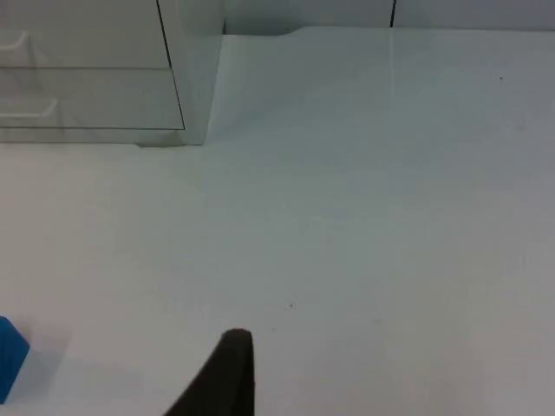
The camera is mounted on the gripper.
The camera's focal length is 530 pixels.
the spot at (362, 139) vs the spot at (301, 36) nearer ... spot at (362, 139)
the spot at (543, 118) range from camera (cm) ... 58.0
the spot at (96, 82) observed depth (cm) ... 51.5
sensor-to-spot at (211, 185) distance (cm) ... 53.7
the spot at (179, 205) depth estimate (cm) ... 52.2
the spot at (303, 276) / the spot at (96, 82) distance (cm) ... 27.4
